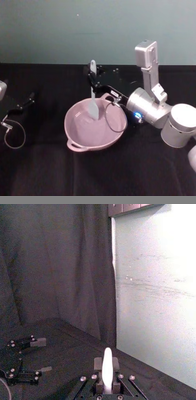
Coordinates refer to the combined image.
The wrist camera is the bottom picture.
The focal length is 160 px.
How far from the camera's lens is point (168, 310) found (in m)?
0.686

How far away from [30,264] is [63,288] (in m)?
0.191

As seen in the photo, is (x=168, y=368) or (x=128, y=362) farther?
(x=168, y=368)

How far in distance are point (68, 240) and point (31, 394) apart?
62.6 centimetres

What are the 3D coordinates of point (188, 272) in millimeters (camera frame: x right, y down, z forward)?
(335, -111, 595)

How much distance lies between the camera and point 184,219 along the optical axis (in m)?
0.568

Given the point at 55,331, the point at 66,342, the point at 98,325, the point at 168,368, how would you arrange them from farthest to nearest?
the point at 98,325
the point at 168,368
the point at 55,331
the point at 66,342

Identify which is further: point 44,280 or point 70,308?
point 70,308

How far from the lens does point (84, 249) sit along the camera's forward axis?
782 millimetres

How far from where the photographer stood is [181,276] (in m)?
0.617

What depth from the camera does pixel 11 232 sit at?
620mm

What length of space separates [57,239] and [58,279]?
181 millimetres

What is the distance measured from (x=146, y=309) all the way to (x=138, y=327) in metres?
0.116

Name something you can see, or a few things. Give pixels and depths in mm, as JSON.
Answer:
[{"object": "spoon handle", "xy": [106, 369], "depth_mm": 139}]

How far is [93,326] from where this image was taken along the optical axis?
90.7cm

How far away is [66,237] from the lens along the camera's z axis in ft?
2.406

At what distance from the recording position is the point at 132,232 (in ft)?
2.391

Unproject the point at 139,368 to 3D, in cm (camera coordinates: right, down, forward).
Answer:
(11.3, 17.9, 43.3)
